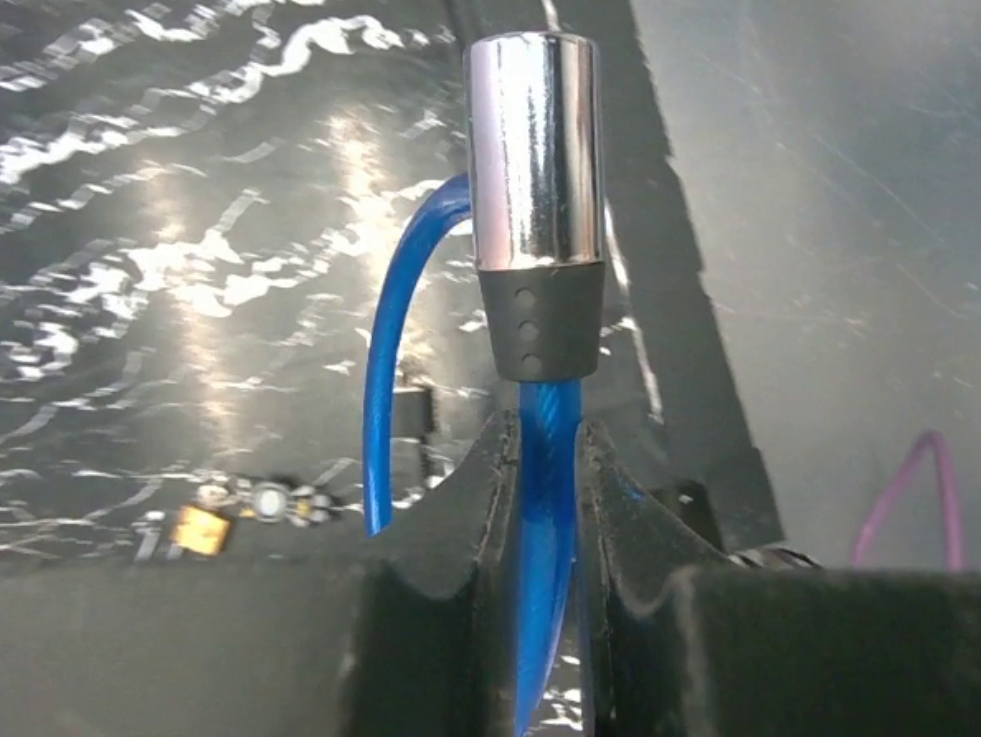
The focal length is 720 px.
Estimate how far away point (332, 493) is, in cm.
48.2
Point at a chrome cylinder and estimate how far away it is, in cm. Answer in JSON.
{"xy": [534, 93], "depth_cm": 11.7}
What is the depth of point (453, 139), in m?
0.484
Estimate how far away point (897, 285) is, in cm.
47.8
